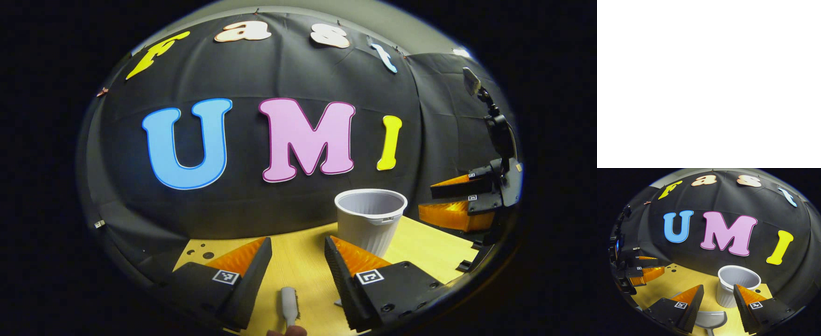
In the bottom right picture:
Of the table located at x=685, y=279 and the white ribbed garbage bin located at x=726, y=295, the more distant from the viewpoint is the table.
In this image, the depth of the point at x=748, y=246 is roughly 46.6 cm.
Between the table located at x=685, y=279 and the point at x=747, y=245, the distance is 59.9 cm.
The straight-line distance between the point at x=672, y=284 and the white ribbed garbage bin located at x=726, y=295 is 46.0 cm.
